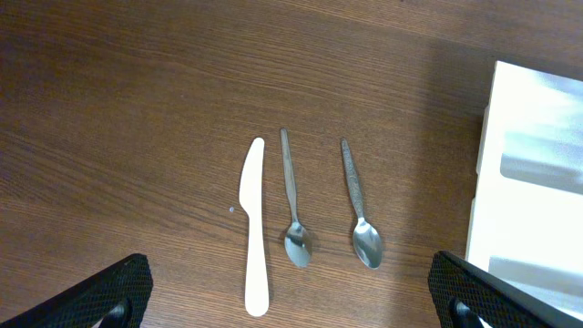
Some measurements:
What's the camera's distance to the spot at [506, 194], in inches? about 12.2 inches
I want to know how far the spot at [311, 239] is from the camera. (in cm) about 29.8 centimeters
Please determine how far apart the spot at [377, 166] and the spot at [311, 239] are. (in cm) about 10.3 centimeters
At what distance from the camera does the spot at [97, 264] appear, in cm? about 28.5 centimeters
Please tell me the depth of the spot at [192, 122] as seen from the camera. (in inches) about 12.4 inches
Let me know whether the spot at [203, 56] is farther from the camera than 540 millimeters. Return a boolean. false
